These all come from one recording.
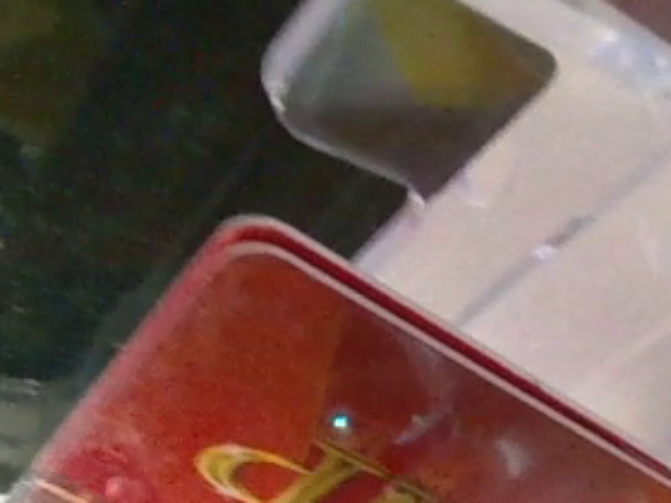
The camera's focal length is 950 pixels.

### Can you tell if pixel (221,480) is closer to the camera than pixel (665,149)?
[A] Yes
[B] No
[A] Yes

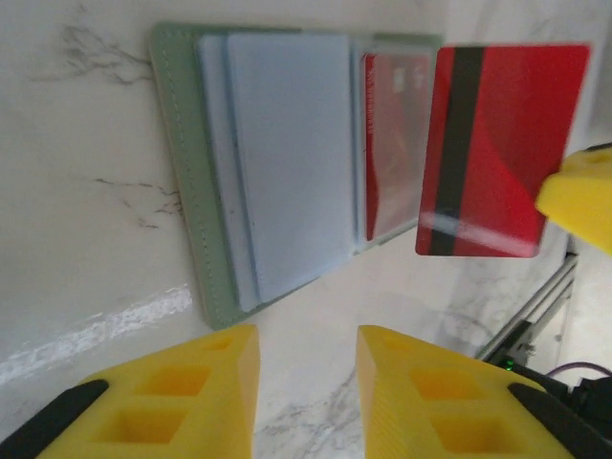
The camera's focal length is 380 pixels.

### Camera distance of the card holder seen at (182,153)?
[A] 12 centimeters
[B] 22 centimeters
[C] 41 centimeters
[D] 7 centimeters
[A] 12 centimeters

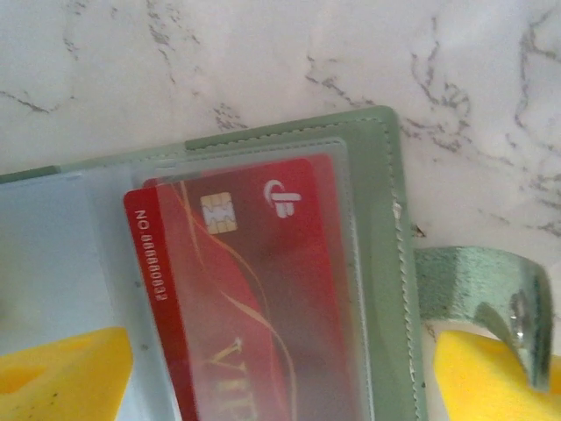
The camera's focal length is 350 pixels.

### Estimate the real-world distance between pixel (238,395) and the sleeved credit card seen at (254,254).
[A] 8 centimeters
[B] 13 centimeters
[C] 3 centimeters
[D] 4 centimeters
[D] 4 centimeters

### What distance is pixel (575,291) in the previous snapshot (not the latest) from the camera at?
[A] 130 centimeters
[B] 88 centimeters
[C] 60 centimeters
[C] 60 centimeters

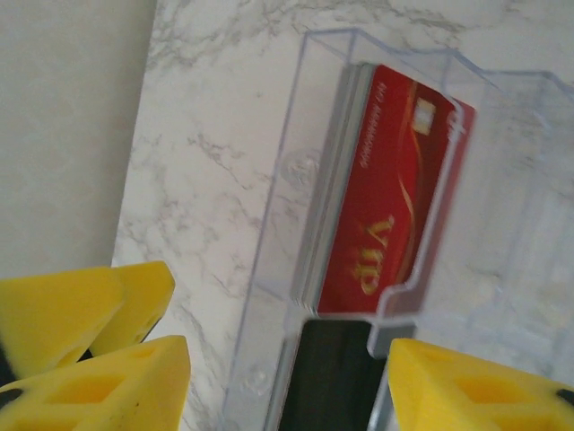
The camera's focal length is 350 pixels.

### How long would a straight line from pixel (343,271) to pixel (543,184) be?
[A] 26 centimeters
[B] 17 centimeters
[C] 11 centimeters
[C] 11 centimeters

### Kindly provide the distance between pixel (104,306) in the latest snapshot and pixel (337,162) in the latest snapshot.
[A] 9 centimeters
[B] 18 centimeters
[A] 9 centimeters

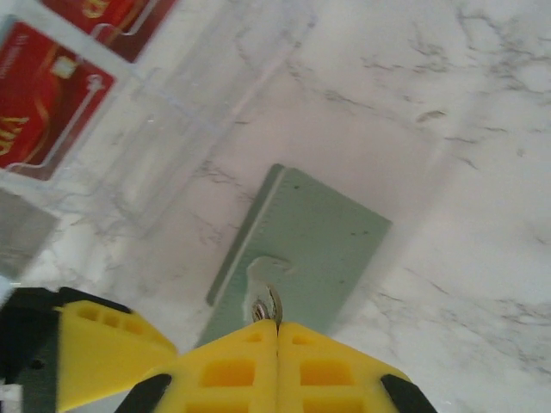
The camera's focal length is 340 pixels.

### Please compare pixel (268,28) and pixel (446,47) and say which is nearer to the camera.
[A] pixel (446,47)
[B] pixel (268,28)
[A] pixel (446,47)

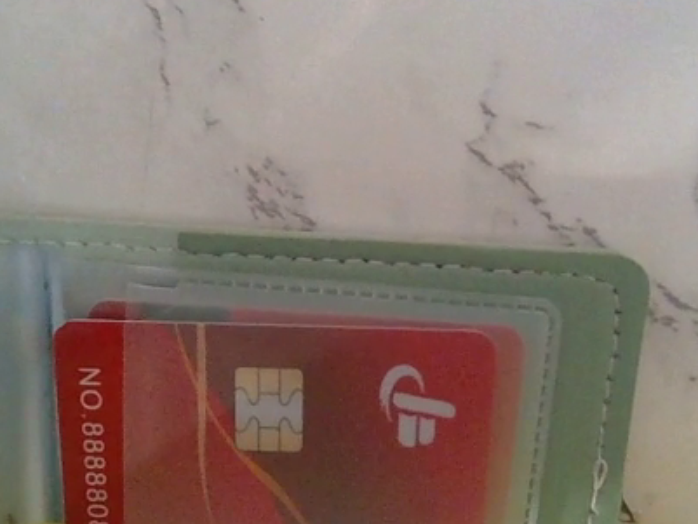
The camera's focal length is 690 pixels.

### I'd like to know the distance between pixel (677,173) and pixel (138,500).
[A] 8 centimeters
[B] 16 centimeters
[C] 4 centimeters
[A] 8 centimeters

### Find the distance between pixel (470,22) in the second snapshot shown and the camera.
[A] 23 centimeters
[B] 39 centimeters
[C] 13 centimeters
[A] 23 centimeters

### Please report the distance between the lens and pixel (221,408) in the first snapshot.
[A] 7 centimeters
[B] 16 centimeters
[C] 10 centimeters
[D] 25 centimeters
[A] 7 centimeters

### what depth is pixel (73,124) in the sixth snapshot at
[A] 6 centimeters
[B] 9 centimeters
[B] 9 centimeters

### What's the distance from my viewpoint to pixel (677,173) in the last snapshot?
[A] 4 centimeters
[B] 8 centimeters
[B] 8 centimeters

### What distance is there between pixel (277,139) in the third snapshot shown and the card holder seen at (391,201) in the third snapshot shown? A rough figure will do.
4 centimeters

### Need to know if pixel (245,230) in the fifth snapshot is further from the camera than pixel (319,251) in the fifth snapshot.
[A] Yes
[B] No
[A] Yes

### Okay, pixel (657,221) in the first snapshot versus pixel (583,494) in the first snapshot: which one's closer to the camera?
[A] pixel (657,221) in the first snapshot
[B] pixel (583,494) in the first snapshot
[B] pixel (583,494) in the first snapshot

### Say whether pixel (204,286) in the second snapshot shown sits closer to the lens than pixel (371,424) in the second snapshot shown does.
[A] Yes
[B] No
[B] No

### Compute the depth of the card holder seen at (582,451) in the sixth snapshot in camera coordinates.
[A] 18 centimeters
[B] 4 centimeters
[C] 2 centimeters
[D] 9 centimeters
[D] 9 centimeters

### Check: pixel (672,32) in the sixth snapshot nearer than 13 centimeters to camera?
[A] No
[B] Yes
[B] Yes

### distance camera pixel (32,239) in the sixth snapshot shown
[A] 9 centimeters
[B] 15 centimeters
[A] 9 centimeters

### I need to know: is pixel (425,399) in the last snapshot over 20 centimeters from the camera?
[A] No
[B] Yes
[A] No

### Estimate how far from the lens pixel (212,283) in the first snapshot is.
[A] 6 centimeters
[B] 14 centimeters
[A] 6 centimeters

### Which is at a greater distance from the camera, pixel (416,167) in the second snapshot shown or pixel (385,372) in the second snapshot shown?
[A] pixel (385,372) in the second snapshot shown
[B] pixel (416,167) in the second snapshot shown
[B] pixel (416,167) in the second snapshot shown

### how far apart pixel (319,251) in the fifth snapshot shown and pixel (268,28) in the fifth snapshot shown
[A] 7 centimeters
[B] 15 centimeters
[B] 15 centimeters

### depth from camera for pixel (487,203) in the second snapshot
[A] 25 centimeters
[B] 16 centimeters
[B] 16 centimeters

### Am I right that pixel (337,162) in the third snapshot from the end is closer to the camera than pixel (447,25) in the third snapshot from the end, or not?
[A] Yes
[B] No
[A] Yes

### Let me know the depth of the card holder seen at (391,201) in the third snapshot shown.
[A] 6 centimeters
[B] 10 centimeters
[B] 10 centimeters

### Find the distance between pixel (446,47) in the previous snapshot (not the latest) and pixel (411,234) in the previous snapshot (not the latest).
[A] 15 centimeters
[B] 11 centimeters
[B] 11 centimeters

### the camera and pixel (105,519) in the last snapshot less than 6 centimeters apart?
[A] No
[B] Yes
[A] No

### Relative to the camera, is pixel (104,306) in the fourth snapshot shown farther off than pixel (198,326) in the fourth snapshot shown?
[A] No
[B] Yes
[A] No

